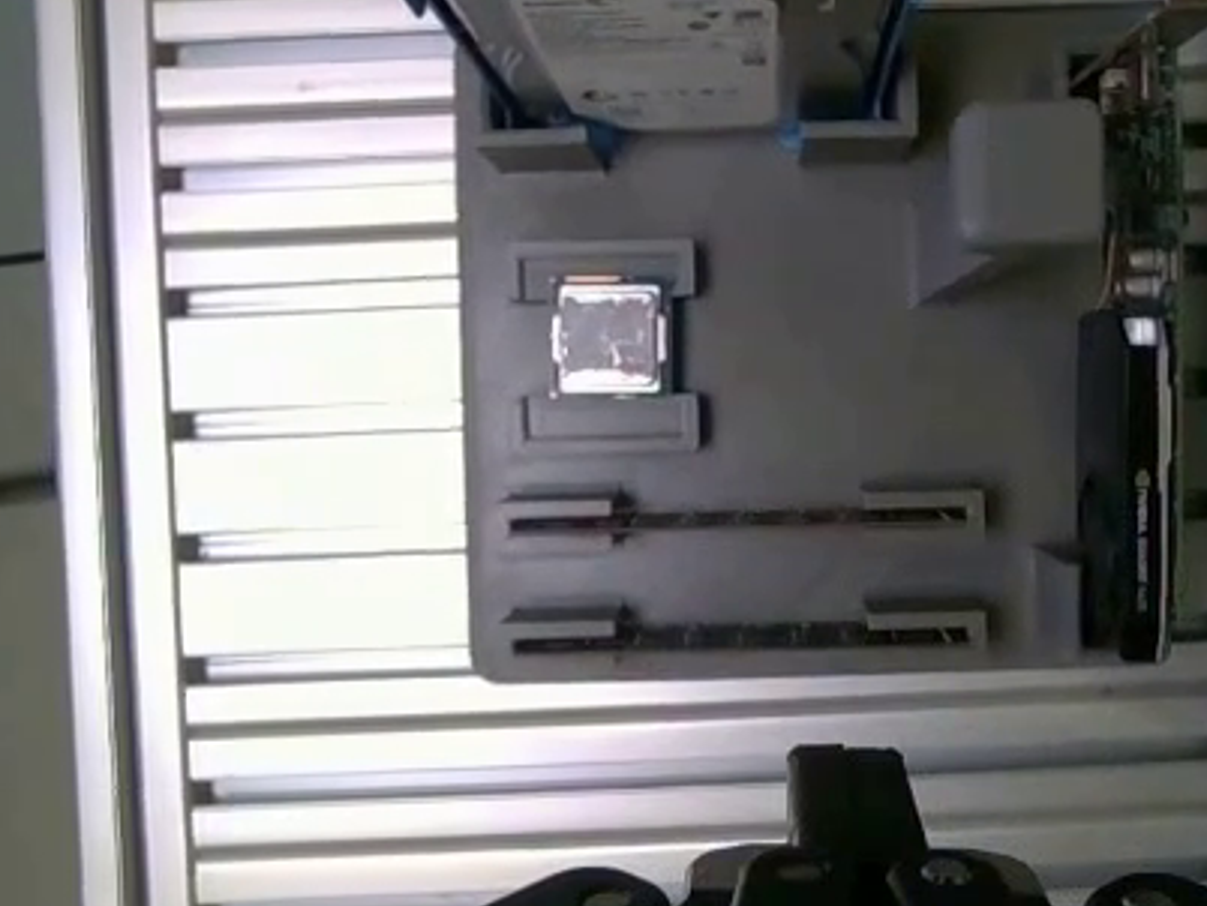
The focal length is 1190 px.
the square CPU chip at (614, 322) width across - 3 cm
